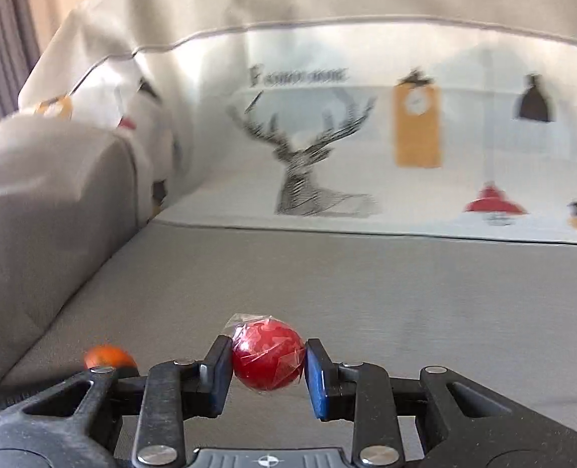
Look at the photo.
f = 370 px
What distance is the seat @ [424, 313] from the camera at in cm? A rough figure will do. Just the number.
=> 31
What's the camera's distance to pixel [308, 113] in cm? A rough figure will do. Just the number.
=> 49
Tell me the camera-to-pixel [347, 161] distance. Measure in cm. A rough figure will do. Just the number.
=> 49
